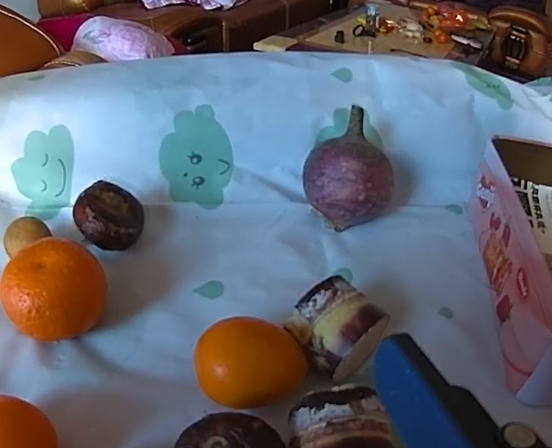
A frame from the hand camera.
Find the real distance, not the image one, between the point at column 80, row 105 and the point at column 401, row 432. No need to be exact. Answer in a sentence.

The point at column 80, row 105 and the point at column 401, row 432 sit about 26 cm from each other.

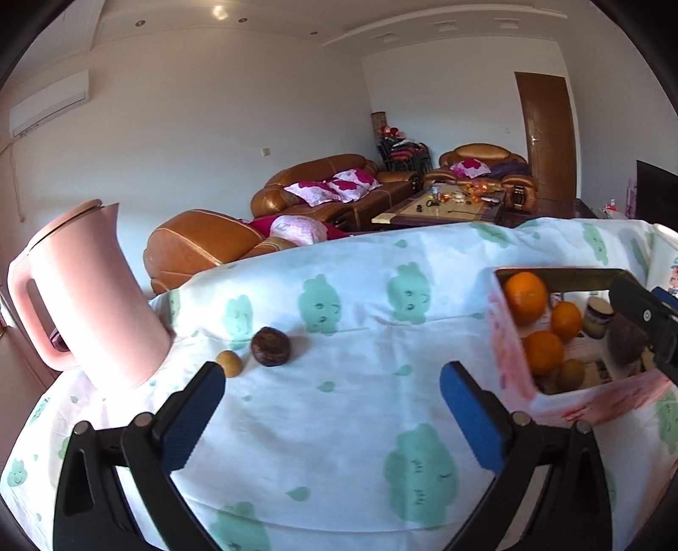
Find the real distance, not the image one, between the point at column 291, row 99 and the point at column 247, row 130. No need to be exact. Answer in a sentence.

The point at column 291, row 99 and the point at column 247, row 130 sit about 83 cm from each other.

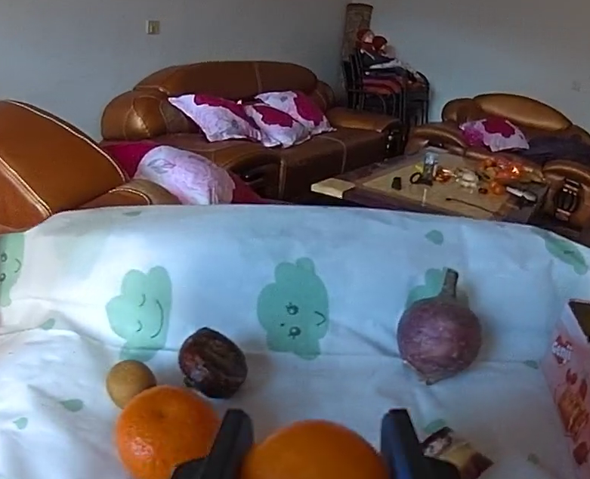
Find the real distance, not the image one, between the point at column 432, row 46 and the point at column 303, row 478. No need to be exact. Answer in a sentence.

The point at column 432, row 46 and the point at column 303, row 478 sit about 466 cm from each other.

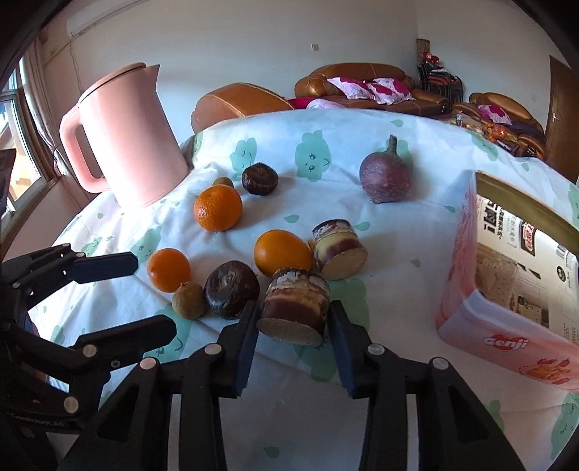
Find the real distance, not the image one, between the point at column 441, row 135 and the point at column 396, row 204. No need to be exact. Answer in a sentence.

The point at column 441, row 135 and the point at column 396, row 204 sit about 10 cm from each other.

